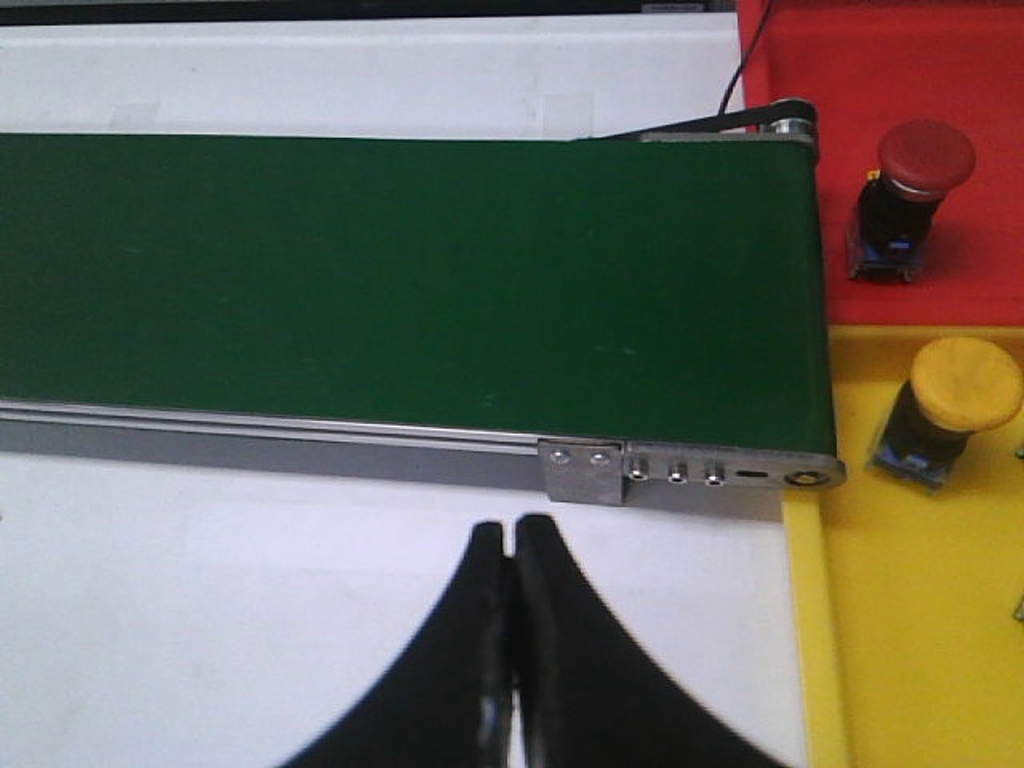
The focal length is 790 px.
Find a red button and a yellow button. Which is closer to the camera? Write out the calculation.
Red button: pixel (925, 156), depth ≈ 33.6 cm
Yellow button: pixel (968, 384), depth ≈ 29.0 cm
Compare the depths: 29.0 < 33.6
Closer to the camera: yellow button
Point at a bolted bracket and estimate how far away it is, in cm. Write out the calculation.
Location: (581, 468)
Opposite edges: (544, 472), (621, 472)
Apparent size = 621 − 544 = 77 px
True size ≈ 3.3 cm
Depth = focal length × true size ÷ apparent size = 790 × 3.3 ÷ 77 = 33.9 cm
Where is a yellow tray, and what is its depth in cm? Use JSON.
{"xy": [908, 576], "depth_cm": 33.4}
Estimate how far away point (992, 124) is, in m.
0.435
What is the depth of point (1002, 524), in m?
0.339
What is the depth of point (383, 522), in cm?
37.5
